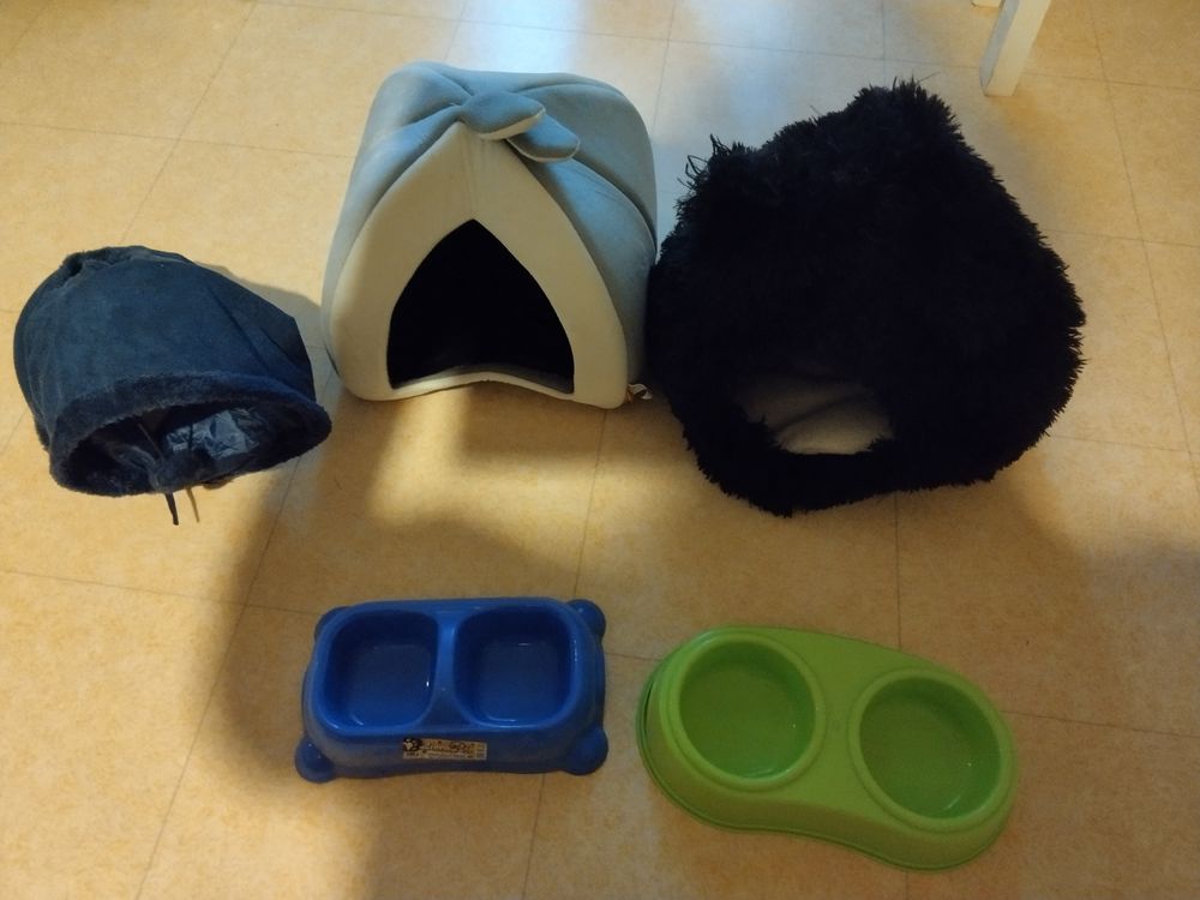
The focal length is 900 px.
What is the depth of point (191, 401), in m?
0.848
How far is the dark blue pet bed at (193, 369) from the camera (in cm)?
92.3
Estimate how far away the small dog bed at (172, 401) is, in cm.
92.3
